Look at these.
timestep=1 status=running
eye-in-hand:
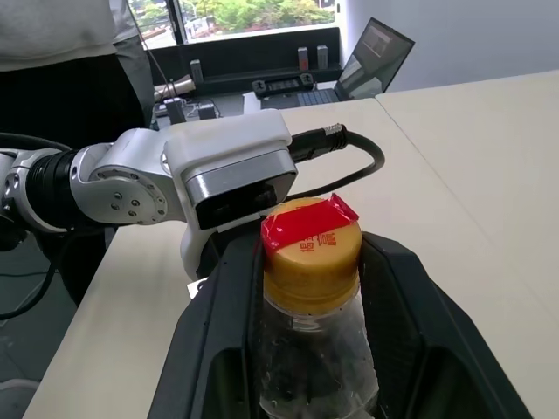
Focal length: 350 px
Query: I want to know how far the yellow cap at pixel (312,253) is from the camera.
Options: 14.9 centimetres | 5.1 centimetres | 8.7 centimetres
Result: 8.7 centimetres
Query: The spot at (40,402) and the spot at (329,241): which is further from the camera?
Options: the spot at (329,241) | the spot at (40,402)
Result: the spot at (40,402)
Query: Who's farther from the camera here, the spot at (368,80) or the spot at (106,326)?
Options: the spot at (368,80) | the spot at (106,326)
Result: the spot at (368,80)
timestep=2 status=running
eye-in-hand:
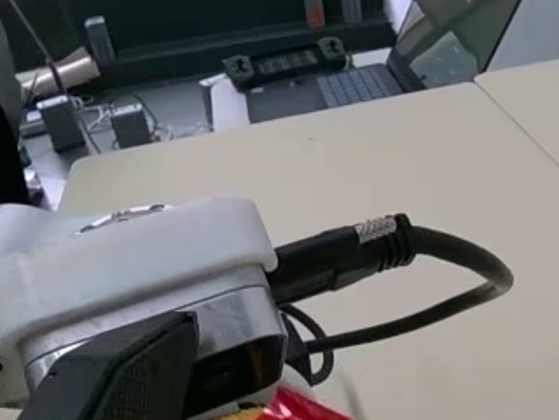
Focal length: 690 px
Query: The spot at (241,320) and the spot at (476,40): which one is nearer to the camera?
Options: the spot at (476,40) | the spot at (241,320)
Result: the spot at (241,320)
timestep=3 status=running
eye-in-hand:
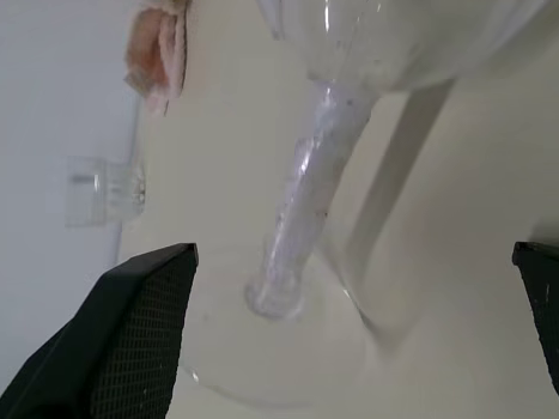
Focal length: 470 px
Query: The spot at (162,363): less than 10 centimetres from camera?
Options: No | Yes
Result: Yes
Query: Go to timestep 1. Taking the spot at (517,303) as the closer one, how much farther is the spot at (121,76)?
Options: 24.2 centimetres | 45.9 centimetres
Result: 45.9 centimetres
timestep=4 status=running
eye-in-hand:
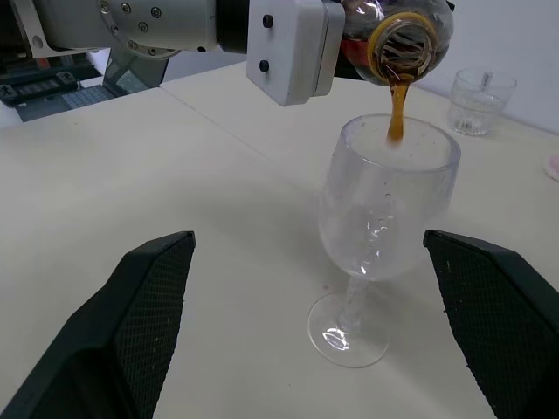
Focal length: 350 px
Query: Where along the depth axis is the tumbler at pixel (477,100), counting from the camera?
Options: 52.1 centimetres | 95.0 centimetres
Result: 52.1 centimetres
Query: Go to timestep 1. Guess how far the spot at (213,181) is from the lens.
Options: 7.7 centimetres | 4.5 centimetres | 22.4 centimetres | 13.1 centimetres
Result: 13.1 centimetres
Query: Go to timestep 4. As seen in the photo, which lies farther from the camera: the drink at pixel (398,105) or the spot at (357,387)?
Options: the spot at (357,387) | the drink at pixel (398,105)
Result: the spot at (357,387)
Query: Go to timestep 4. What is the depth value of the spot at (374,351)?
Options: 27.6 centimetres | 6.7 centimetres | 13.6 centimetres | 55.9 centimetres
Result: 27.6 centimetres
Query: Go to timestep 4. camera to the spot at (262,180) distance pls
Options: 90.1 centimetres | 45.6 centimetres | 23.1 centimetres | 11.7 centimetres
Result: 45.6 centimetres
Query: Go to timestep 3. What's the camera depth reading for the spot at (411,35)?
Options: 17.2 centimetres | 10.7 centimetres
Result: 10.7 centimetres
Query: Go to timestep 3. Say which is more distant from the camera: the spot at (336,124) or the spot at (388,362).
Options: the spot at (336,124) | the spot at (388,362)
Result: the spot at (388,362)
